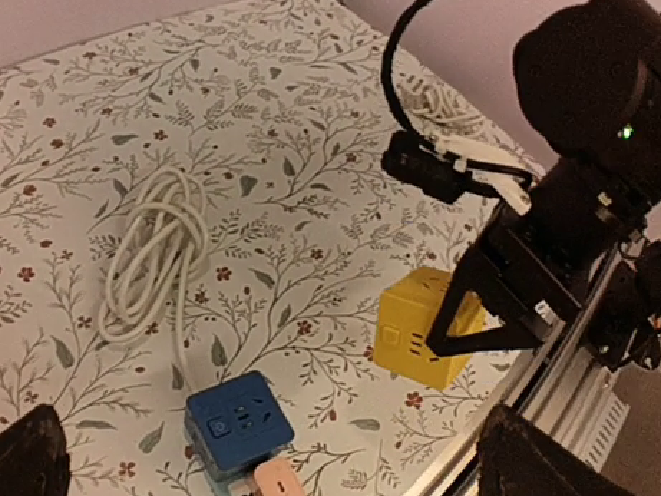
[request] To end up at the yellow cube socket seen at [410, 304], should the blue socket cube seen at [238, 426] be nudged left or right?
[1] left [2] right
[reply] [2]
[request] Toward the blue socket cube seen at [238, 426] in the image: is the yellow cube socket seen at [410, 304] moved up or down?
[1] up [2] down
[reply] [2]
